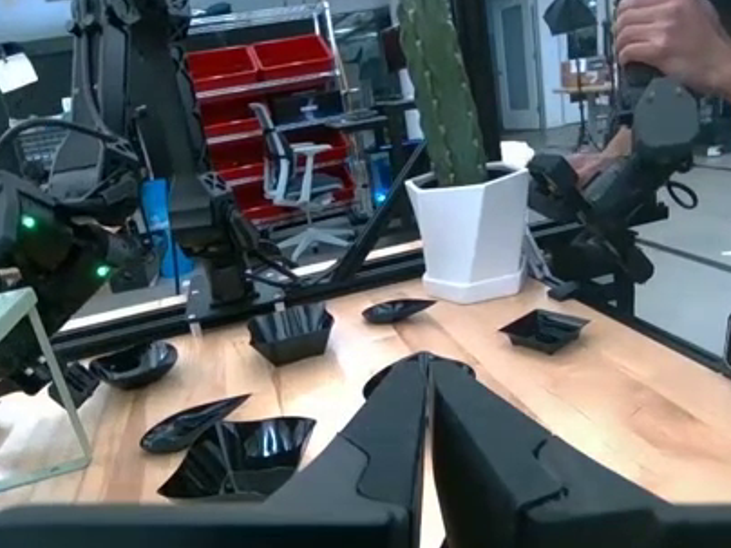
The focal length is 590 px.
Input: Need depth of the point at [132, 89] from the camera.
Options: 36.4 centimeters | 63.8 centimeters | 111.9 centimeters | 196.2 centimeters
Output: 63.8 centimeters
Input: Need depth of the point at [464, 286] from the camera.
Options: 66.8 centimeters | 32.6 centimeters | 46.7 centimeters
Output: 66.8 centimeters
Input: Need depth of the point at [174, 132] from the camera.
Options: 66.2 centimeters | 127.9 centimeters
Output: 66.2 centimeters
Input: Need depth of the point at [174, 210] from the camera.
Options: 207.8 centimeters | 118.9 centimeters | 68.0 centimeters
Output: 68.0 centimeters
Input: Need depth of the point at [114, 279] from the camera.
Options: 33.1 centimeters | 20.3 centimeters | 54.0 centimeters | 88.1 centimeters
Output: 54.0 centimeters
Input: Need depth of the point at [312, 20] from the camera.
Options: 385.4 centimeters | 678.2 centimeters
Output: 385.4 centimeters
